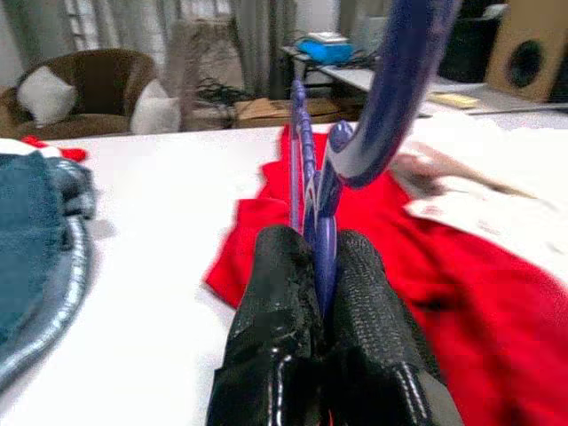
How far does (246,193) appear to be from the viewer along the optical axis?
1.432 ft

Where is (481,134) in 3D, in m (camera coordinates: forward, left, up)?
(0.372, -0.203, 0.082)

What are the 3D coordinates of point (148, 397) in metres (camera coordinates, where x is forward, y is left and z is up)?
(0.209, 0.079, -0.107)

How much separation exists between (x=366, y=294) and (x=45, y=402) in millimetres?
226

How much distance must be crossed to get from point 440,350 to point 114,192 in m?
0.386

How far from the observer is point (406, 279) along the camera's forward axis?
257mm

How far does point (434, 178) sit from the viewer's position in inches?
15.19

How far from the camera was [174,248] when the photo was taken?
1.099ft

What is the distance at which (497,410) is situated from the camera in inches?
6.22

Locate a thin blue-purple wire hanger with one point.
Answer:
(322, 191)

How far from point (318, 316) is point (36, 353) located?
0.814 feet

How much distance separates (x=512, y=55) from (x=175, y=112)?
0.950m

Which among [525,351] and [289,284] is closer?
[289,284]

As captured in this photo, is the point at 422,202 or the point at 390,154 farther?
the point at 422,202

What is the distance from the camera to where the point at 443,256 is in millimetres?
258

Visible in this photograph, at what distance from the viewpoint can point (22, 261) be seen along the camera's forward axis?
0.914 feet

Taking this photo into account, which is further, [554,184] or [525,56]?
[525,56]

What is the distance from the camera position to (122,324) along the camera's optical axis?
256mm
